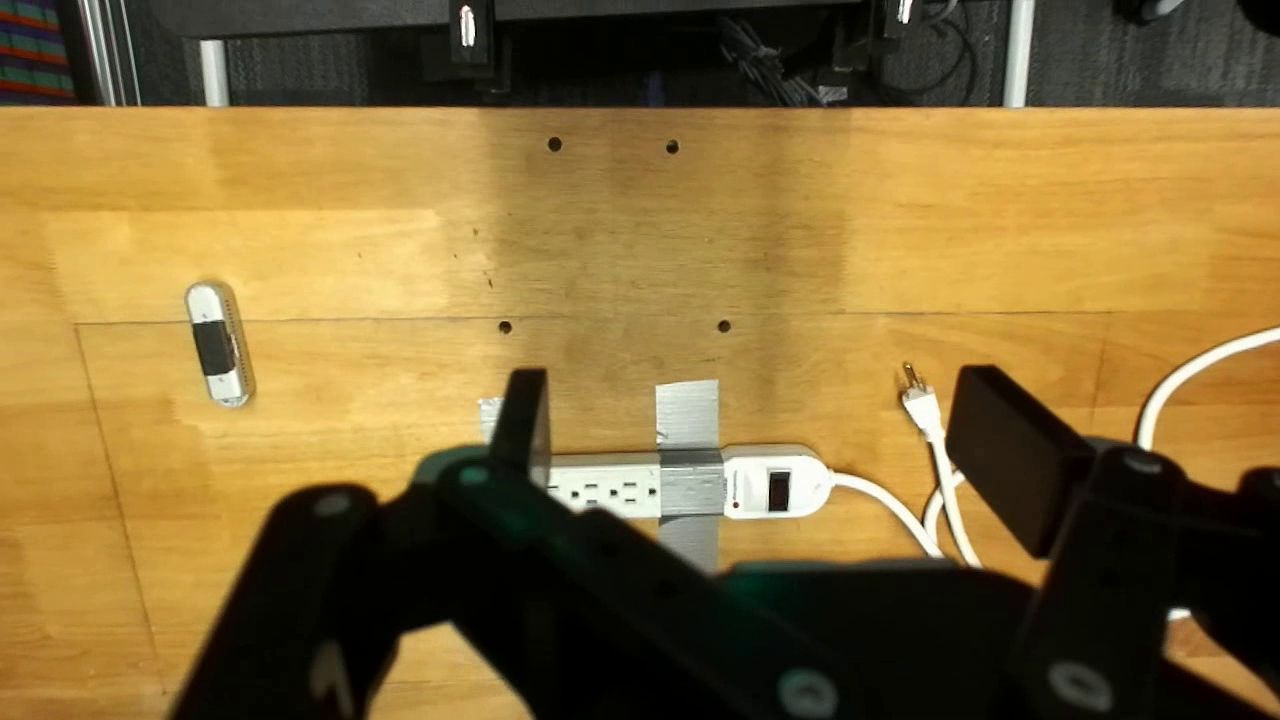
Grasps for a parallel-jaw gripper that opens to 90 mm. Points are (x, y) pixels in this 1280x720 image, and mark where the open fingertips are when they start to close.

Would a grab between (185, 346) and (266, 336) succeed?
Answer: Yes

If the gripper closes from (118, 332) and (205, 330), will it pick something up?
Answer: No

